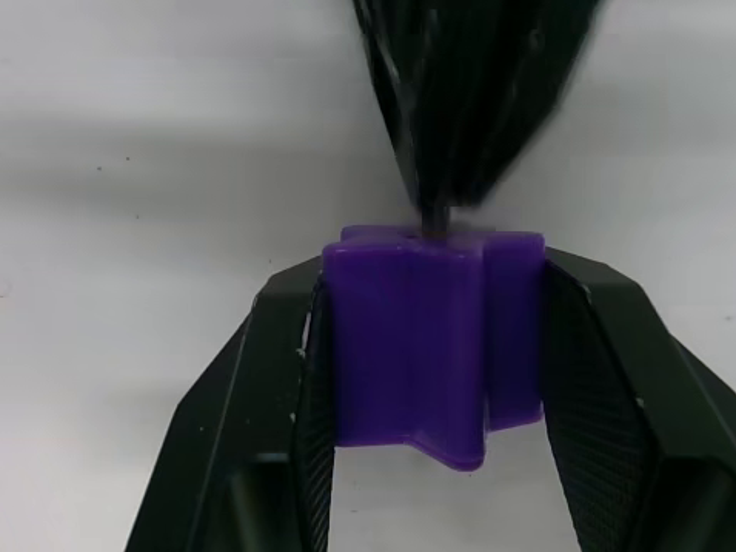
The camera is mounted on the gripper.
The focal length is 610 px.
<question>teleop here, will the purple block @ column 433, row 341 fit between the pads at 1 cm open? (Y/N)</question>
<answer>N</answer>
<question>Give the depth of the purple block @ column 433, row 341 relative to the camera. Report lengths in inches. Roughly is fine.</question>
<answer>Its depth is about 3 in.</answer>
